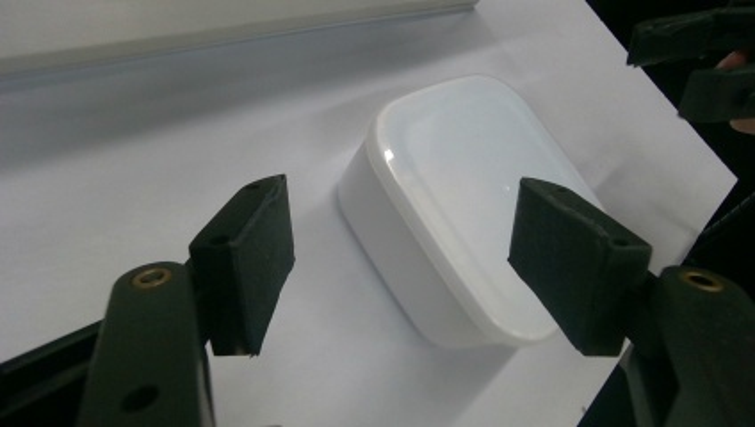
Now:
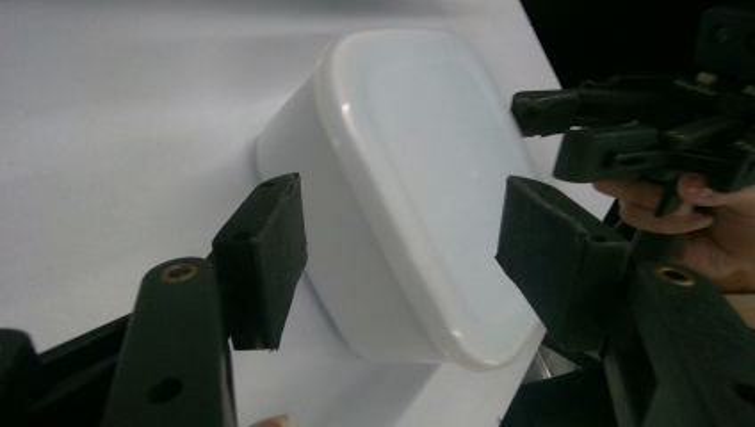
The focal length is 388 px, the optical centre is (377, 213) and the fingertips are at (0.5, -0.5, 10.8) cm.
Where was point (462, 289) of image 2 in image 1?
[498, 283]
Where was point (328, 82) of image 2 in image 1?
[374, 135]
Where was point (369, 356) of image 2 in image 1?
[442, 344]
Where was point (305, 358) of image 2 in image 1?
[388, 348]
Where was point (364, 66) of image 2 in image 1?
[400, 118]
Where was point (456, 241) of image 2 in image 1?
[491, 244]
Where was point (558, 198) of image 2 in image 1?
[576, 201]
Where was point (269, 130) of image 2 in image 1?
[345, 176]
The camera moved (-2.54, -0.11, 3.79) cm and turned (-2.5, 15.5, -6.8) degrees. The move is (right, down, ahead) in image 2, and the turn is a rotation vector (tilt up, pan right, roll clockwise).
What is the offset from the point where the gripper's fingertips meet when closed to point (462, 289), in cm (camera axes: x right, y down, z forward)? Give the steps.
In image 1: (498, 283)
Lens distortion: small
With the camera's turn undone = (498, 283) rotated by (2.5, -15.5, 6.8) degrees = (382, 270)
Shift in x = 382 - 462 = -80 px
Pixels from centre = 382 - 377 = 5 px
Depth = (focal length · move right - pixels from centre · move ahead) / shift = (388 · (-2.54) - 5 · 3.79) / (-80) = (-985.52 - 18.95) / (-80) = -1004.47 / (-80) = 12.6 cm
Right of the camera = (x - centre x) · depth / focal length = (462 - 377) · 12.6 / 388 = 2.8 cm
Down from the camera = (y - centre y) · depth / focal length = (289 - 213) · 12.6 / 388 = 2.5 cm
From the fingertips = (right, down, depth) - fingertips = (2.8, 2.5, 12.6) - (0.5, -0.5, 10.8) = (2.3, 3.0, 1.8) cm
Would closing now pinch that exact spot? no
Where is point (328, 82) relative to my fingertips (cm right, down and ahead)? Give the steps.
In image 1: (374, 135)
Lens distortion: small
With the camera's turn undone = (374, 135) rotated by (2.5, -15.5, 6.8) degrees = (277, 108)
Shift in x = 277 - 328 = -51 px
Pixels from centre = 277 - 377 = -100 px
Depth = (focal length · move right - pixels from centre · move ahead) / shift = (388 · (-2.54) - (-100) · 3.79) / (-51) = (-985.52 - (-379)) / (-51) = -606.52 / (-51) = 11.9 cm
Right of the camera = (x - centre x) · depth / focal length = (328 - 377) · 11.9 / 388 = -1.5 cm
Down from the camera = (y - centre y) · depth / focal length = (82 - 213) · 11.9 / 388 = -4.0 cm
From the fingertips = (right, down, depth) - fingertips = (-1.5, -4.0, 11.9) - (0.5, -0.5, 10.8) = (-2.0, -3.5, 1.1) cm
Would closing now pinch that exact spot? no
